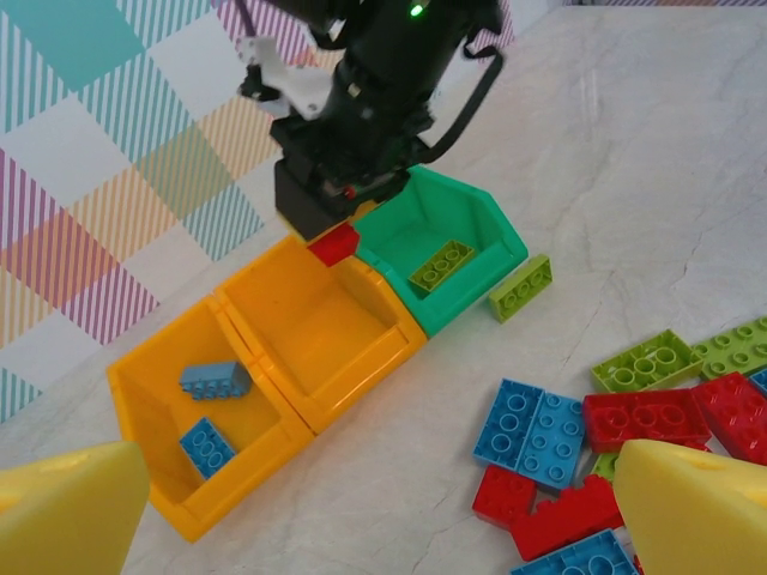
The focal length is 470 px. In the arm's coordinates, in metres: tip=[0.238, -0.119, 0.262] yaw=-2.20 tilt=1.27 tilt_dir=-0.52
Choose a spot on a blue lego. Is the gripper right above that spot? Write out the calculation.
Blue lego: at (204, 443)
Where the gripper would land: below the image
Error right in the image ≈ -0.241 m
Error up in the image ≈ 0.156 m
Image right, in the arm's axes = (cos(yaw), sin(yaw)) = (cos(-2.20), sin(-2.20)) = (-0.589, -0.808)
Image up, in the arm's axes = (-sin(yaw), cos(yaw)) = (0.808, -0.589)
Move = error right × image right + error up × image up = -0.241 × (-0.589, -0.808) + 0.156 × (0.808, -0.589) = (0.268, 0.103) m
Target = tip + move = (0.238, -0.119) + (0.268, 0.103) = (0.506, -0.016) m
Length of the move = √(0.268² + 0.103²) = 0.287 m
Lined up (within 0.02 m)? 0.287 ≥ 0.02, so no
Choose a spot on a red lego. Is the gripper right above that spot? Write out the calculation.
Red lego: at (664, 416)
Where the gripper would land: below the image
Error right in the image ≈ 0.110 m
Error up in the image ≈ 0.109 m
Image right, in the arm's axes = (cos(yaw), sin(yaw)) = (cos(-2.20), sin(-2.20)) = (-0.589, -0.808)
Image up, in the arm's axes = (-sin(yaw), cos(yaw)) = (0.808, -0.589)
Move = error right × image right + error up × image up = 0.110 × (-0.589, -0.808) + 0.109 × (0.808, -0.589) = (0.023, -0.153) m
Target = tip + move = (0.238, -0.119) + (0.023, -0.153) = (0.261, -0.272) m
Length of the move = √(0.023² + (-0.153)²) = 0.155 m
Lined up (within 0.02 m)? 0.155 ≥ 0.02, so no
